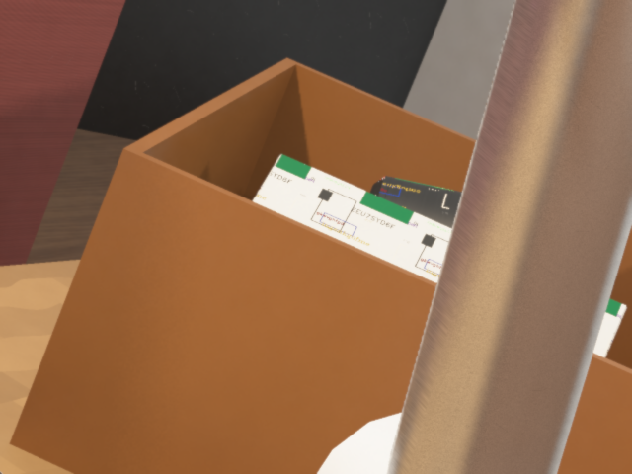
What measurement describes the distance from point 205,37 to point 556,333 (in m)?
4.187

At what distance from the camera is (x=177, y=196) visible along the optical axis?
49.63 inches

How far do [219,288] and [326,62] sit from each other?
4102 millimetres

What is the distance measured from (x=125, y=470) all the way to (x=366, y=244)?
19.0cm

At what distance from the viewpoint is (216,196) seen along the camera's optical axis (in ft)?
4.122

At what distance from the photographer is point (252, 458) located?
127.8 centimetres

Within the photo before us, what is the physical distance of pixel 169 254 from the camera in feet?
4.157

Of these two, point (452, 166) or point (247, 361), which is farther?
point (452, 166)

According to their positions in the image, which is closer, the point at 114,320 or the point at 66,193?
the point at 114,320

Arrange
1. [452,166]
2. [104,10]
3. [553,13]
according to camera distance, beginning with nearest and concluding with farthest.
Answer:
[553,13]
[452,166]
[104,10]

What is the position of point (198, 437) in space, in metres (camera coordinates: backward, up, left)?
(-1.282, -0.103, 0.060)

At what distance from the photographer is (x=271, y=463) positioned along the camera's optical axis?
1277 mm

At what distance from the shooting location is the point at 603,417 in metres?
1.238

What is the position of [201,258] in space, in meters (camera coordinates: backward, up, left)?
(-1.264, -0.011, 0.058)

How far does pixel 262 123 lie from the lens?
1.608m

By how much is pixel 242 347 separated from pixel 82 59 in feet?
2.126

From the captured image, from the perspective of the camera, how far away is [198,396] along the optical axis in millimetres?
1278

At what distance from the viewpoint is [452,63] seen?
5427 millimetres

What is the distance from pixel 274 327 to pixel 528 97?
33.7cm

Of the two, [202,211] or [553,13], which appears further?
[202,211]

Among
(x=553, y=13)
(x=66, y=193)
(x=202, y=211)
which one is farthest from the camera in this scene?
(x=66, y=193)

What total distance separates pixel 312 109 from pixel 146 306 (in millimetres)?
395

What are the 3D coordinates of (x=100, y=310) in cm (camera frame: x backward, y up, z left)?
(-128.0, -3.8, 11.0)
